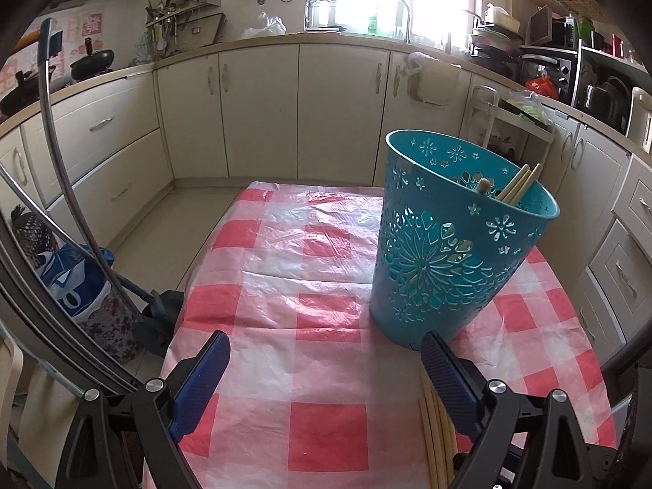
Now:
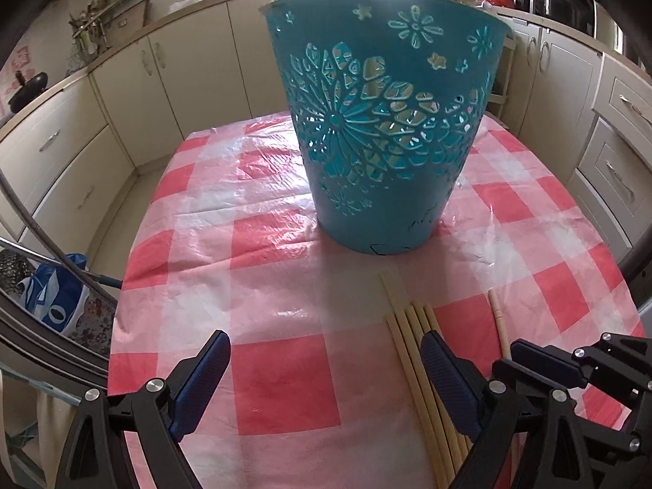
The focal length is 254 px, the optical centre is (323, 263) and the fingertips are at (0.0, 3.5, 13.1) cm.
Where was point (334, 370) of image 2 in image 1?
[369, 431]
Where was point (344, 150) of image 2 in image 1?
[420, 284]
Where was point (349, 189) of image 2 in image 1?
[411, 306]
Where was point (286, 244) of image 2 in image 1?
[344, 328]
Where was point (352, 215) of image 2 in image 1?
[405, 322]
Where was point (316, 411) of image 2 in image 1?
[352, 458]
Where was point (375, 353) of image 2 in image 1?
[404, 423]
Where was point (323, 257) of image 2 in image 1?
[372, 345]
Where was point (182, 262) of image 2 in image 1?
[249, 320]
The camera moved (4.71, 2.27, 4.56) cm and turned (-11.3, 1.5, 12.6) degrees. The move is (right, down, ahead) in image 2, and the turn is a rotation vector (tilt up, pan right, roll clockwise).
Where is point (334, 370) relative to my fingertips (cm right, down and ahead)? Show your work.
In image 1: (369, 431)
Lens distortion: too large to triangulate
Estimated depth ~ 13.2 cm
Right of the camera ~ 0.6 cm
Down from the camera ~ 5.9 cm
From the fingertips = (right, down, depth) - fingertips = (0.6, 5.9, 13.2) - (0.0, 3.5, 13.1) = (0.6, 2.4, 0.1) cm
Between the fingers? no
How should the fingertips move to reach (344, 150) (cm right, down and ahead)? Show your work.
In image 1: (420, 284)
Lens distortion: too large to triangulate
Estimated depth ~ 11.1 cm
Right of the camera ~ 1.0 cm
Down from the camera ~ -5.3 cm
From the fingertips = (right, down, depth) - fingertips = (1.0, -5.3, 11.1) - (0.0, 3.5, 13.1) = (1.0, -8.8, -2.0) cm
Between the fingers? no
